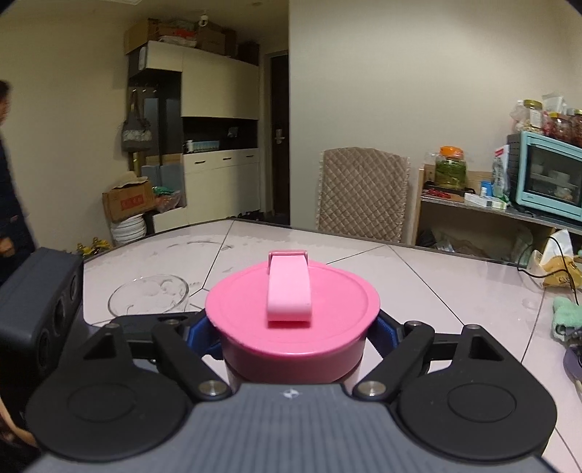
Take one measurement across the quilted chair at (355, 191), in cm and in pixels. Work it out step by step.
Real size ≈ 41.2 cm
Edges: (318, 187), (407, 198)
Size in the image = √((407 − 318)² + (198 − 187)²) = 90 px
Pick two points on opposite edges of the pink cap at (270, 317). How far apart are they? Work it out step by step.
Real size ≈ 7.0 cm
Edges: (208, 317), (375, 317)
Size in the image = 375 − 208 = 167 px
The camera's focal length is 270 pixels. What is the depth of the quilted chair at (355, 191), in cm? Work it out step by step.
Distance = focal length × real size ÷ size in the image = 270 × 41.2 ÷ 90 = 123.6 cm
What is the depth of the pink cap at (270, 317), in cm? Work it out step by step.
Distance = focal length × real size ÷ size in the image = 270 × 7.0 ÷ 167 = 11.3 cm
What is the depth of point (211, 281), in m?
0.432
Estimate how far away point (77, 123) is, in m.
1.434
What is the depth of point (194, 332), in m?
0.100
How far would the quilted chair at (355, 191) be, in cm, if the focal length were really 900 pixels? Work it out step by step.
Distance = focal length × real size ÷ size in the image = 900 × 41.2 ÷ 90 = 412.0 cm
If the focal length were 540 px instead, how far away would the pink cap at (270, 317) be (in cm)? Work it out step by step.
Distance = focal length × real size ÷ size in the image = 540 × 7.0 ÷ 167 = 22.6 cm
